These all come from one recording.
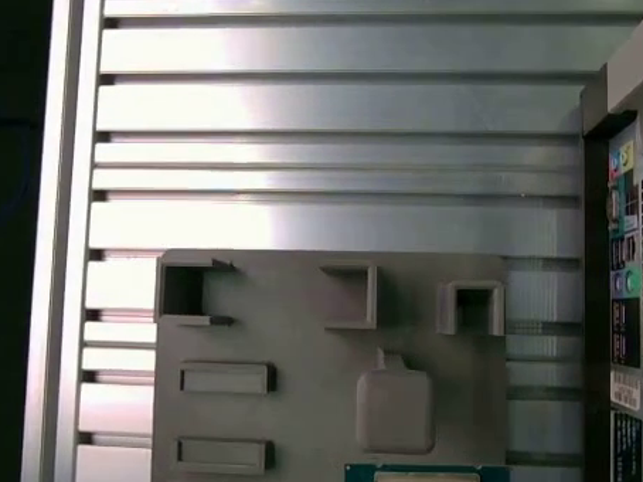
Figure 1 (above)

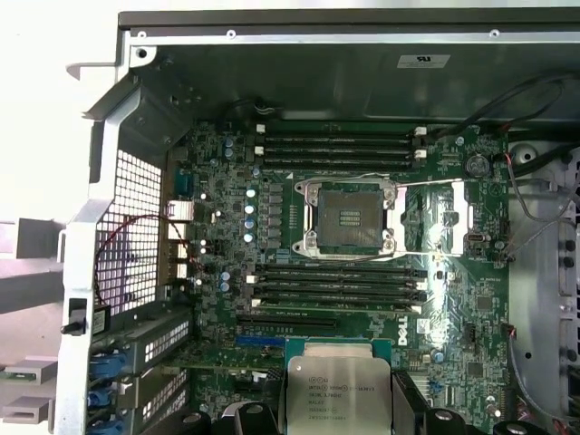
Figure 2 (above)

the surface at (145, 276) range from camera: 28 cm
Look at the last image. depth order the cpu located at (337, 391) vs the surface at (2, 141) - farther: the surface at (2, 141)
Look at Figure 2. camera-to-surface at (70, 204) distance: 36 cm
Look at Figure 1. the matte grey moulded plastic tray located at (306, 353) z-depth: 34 cm
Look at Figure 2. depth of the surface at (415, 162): 31 cm
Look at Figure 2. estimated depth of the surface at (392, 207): 32 cm
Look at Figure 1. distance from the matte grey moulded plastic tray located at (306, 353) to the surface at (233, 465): 8 cm
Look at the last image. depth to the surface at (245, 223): 32 cm
